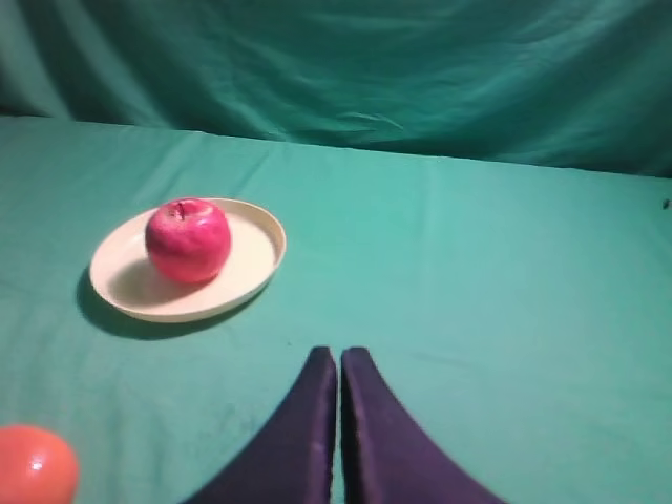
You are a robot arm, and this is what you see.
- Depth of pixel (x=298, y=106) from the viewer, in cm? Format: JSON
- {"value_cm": 74.1}
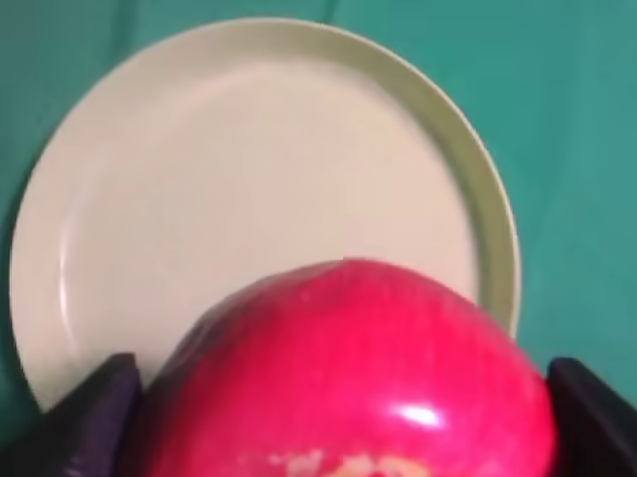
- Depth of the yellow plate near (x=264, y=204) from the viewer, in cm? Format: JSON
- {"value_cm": 26.8}
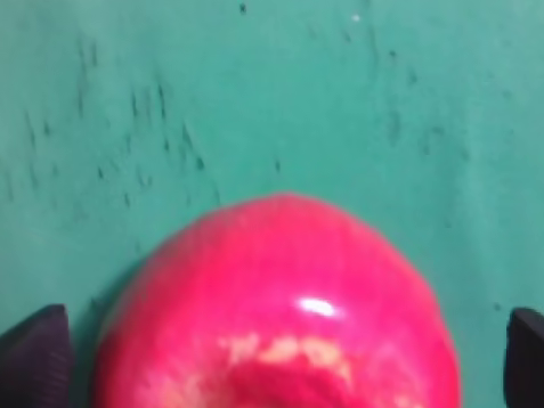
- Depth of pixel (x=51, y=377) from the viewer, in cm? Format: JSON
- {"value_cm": 11.1}
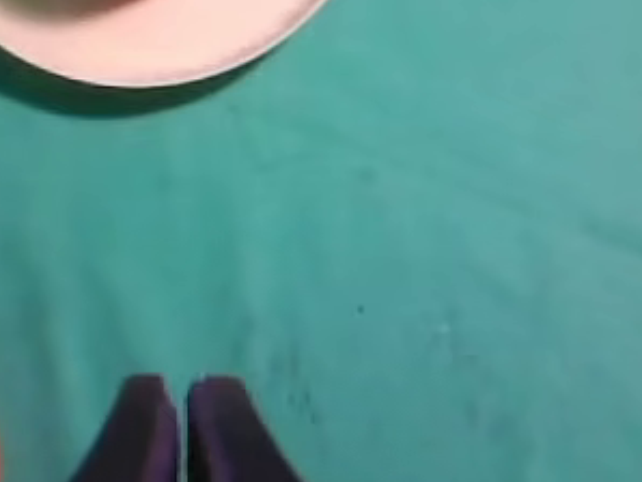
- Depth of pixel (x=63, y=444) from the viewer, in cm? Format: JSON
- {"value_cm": 37.7}
